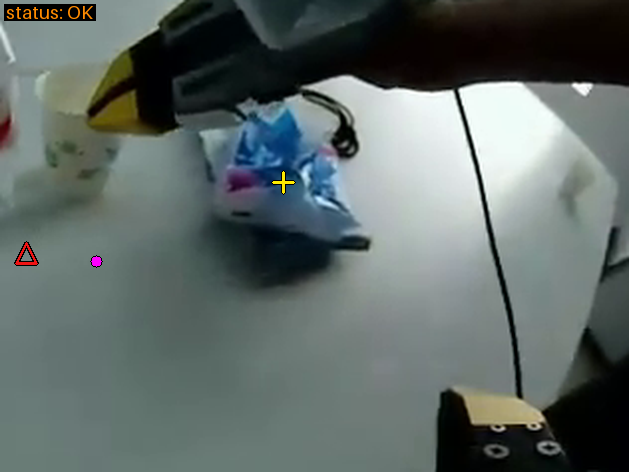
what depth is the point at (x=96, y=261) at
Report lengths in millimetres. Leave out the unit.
258
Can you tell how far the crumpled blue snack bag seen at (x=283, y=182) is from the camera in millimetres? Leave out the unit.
307
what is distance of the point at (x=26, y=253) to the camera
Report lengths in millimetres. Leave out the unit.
237
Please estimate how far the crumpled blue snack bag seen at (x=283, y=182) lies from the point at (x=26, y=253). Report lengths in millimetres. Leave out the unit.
191
